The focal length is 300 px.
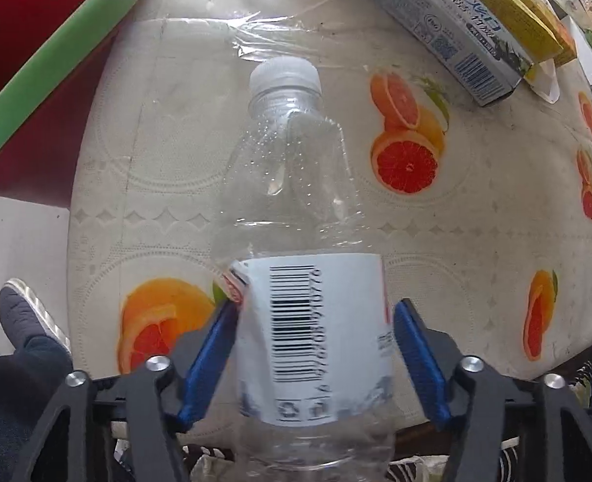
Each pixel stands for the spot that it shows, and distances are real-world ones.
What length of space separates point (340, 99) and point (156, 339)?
0.491 ft

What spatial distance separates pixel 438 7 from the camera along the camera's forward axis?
0.126 m

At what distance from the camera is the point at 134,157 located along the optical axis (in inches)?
4.90

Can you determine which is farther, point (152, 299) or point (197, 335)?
point (152, 299)

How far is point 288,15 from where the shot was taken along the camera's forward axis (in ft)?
0.474

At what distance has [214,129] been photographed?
133 mm

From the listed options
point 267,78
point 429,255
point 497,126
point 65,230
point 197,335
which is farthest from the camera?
point 65,230

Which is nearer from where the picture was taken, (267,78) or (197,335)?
(197,335)

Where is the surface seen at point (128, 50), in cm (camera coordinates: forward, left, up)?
(12.4, 9.7, 10.4)

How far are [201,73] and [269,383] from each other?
0.470ft

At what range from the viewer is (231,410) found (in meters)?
0.125

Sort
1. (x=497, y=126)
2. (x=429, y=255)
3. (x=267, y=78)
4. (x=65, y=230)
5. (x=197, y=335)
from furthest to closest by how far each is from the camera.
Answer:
1. (x=65, y=230)
2. (x=497, y=126)
3. (x=429, y=255)
4. (x=267, y=78)
5. (x=197, y=335)

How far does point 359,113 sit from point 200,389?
14.6 cm

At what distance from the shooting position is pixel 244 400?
92 millimetres

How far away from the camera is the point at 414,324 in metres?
0.095

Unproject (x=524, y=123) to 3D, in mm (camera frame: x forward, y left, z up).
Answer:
(179, -185, 95)

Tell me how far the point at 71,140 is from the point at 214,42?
0.097 meters

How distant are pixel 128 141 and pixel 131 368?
0.107m

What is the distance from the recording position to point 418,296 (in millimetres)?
147

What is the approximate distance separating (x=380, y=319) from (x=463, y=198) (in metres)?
0.106

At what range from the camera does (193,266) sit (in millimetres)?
127

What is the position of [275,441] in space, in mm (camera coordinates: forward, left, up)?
(85, 8, -68)

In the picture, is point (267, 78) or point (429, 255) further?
point (429, 255)
